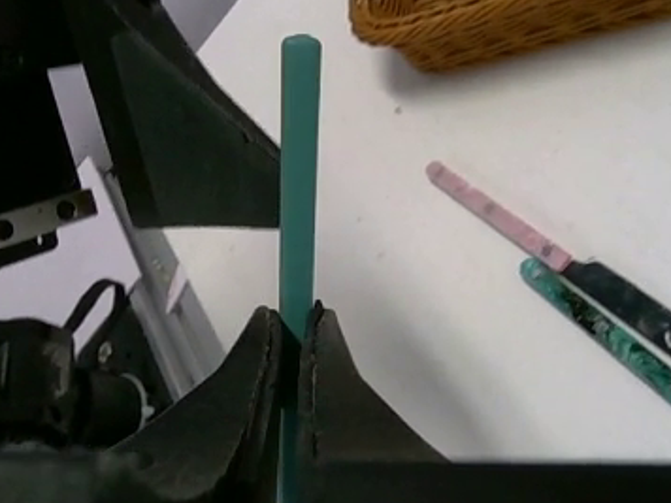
(1) What's the camera depth reading for point [643, 53]?
A: 803 mm
B: 203 mm
C: 403 mm
Solution: C
(2) What's the camera depth reading for point [89, 304]?
A: 411 mm
B: 972 mm
C: 267 mm
D: 632 mm
Solution: D
(3) What's the camera depth reading for point [357, 443]?
A: 149 mm
B: 82 mm
Solution: B
(4) What's the camera depth reading for point [328, 97]?
A: 551 mm
B: 1201 mm
Solution: A
